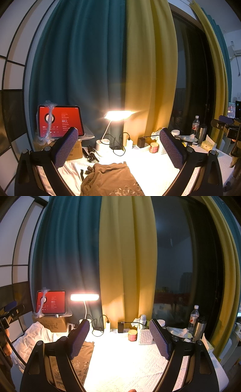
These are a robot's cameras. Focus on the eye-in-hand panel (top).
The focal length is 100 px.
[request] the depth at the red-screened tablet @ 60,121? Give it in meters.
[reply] approximately 0.395 meters
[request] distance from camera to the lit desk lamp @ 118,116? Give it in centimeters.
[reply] approximately 44.0 centimeters
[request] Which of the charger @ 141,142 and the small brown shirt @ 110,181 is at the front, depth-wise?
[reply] the small brown shirt
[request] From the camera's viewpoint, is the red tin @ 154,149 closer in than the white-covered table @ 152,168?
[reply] no
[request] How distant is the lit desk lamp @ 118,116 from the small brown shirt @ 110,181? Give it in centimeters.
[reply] approximately 30.5 centimeters
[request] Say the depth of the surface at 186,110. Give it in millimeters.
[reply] approximately 1011 millimeters
